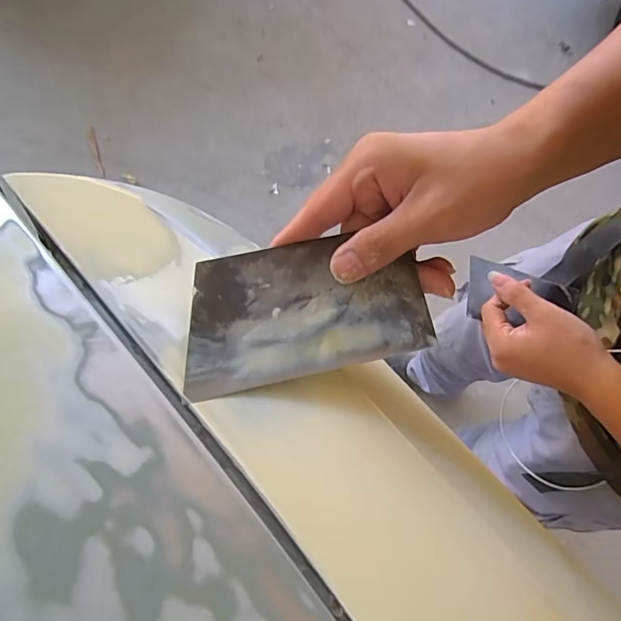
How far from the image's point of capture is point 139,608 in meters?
0.195

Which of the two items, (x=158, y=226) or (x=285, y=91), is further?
(x=285, y=91)

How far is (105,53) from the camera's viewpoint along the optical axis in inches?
70.37

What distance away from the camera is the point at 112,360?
9.67 inches

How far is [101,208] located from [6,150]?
1530 mm

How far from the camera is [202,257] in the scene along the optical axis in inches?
11.54

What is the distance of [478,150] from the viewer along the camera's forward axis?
0.801ft

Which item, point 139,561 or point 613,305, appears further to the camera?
point 613,305

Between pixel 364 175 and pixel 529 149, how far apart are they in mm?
89

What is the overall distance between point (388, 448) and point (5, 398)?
7.55 inches

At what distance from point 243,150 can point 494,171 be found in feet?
4.583

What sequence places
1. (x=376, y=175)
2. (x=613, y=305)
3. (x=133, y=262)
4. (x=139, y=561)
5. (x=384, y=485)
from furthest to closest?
(x=613, y=305) → (x=133, y=262) → (x=376, y=175) → (x=384, y=485) → (x=139, y=561)

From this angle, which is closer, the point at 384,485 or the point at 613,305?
the point at 384,485

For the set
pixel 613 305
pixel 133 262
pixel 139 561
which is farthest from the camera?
pixel 613 305

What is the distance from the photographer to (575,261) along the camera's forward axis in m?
0.480

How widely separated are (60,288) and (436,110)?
1.699m

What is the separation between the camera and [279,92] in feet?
5.337

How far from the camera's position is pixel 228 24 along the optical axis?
5.368 feet

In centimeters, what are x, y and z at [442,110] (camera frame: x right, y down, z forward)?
(47.4, -70.7, 170.0)

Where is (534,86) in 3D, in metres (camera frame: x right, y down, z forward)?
(0.822, -0.814, 1.728)

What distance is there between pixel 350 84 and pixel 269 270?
159.8cm

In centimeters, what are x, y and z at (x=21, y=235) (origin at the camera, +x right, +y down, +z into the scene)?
(-16.3, -4.2, 28.1)

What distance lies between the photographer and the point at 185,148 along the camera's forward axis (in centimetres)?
171.2
